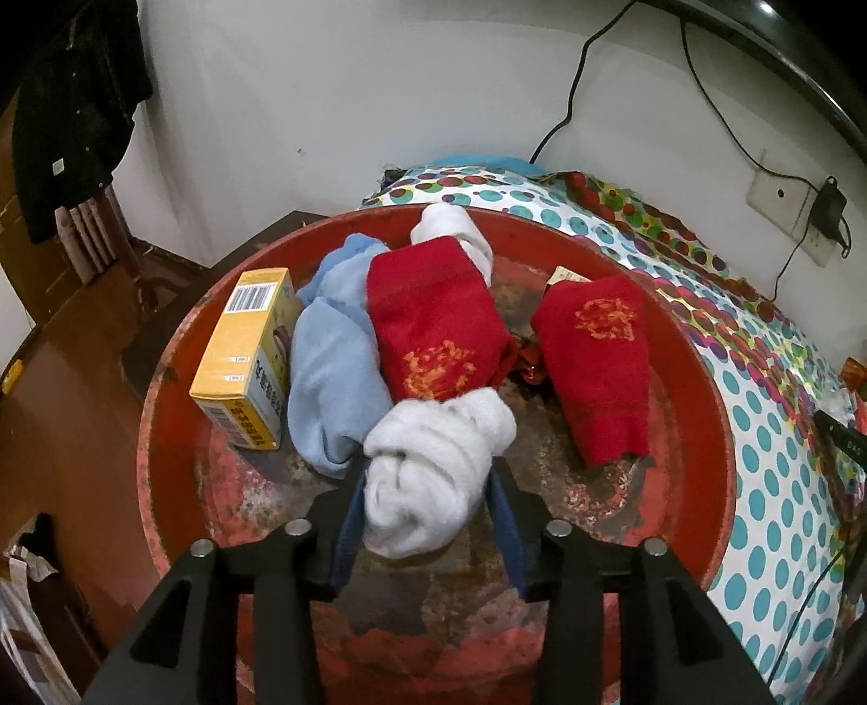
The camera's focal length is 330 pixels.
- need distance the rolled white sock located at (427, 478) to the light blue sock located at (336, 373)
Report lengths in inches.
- Around 2.1 in, point to point.
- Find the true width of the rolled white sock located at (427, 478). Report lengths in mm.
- Something like 41 mm.
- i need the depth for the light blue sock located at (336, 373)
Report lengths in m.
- Roughly 0.125 m from the viewpoint.
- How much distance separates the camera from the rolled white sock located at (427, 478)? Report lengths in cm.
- I'd say 10.0 cm.
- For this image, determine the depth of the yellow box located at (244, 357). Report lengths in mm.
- 128 mm from the camera.
